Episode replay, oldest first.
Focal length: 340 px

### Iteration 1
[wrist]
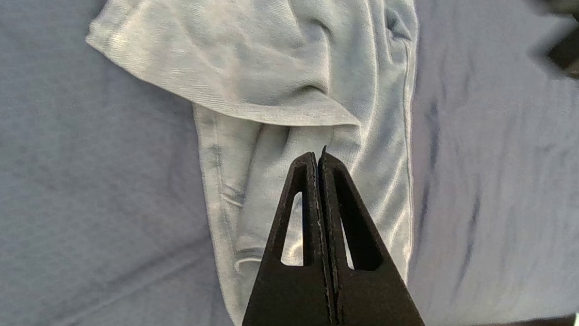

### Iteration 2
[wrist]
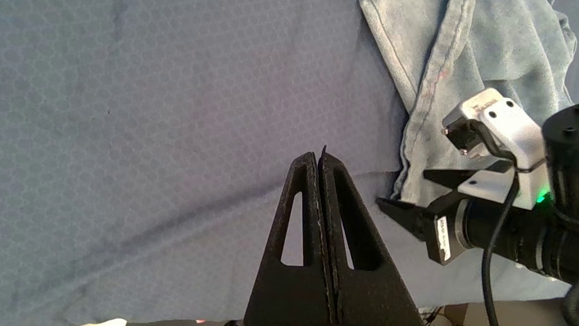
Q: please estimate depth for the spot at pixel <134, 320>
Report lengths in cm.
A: ~27.7 centimeters
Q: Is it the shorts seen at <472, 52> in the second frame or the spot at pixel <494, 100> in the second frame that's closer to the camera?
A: the spot at pixel <494, 100> in the second frame
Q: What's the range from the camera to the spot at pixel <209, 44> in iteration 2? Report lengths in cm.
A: ~23.5 centimeters
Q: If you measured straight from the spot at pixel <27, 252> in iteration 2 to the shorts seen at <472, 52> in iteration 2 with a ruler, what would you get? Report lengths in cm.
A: ~42.7 centimeters
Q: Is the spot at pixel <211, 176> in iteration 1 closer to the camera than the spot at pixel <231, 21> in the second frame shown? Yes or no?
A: no
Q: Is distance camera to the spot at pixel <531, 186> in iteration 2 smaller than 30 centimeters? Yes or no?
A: yes
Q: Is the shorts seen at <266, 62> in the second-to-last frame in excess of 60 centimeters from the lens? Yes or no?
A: no
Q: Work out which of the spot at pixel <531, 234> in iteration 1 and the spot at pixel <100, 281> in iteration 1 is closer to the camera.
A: the spot at pixel <100, 281> in iteration 1
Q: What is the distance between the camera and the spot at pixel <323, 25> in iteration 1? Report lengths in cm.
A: ~31.5 centimeters
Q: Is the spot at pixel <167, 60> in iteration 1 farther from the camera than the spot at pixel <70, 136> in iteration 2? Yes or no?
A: yes
